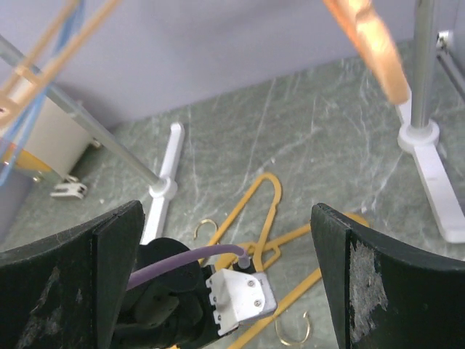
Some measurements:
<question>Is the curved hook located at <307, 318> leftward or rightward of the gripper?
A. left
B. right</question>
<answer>B</answer>
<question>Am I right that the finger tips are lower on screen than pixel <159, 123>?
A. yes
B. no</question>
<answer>A</answer>
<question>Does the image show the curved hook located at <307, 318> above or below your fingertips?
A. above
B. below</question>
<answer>B</answer>
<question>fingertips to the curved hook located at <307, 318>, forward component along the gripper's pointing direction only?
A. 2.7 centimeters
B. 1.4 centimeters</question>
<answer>B</answer>
